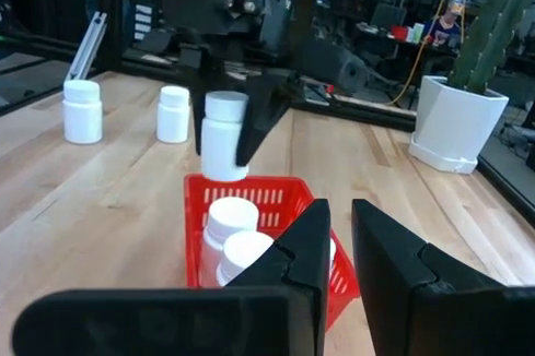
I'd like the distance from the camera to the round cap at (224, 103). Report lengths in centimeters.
28.2

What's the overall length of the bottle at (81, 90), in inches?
3.1

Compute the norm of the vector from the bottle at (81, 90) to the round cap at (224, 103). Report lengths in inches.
9.8

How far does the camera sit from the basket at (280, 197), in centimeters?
35.9

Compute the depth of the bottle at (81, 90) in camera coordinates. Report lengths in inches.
16.5

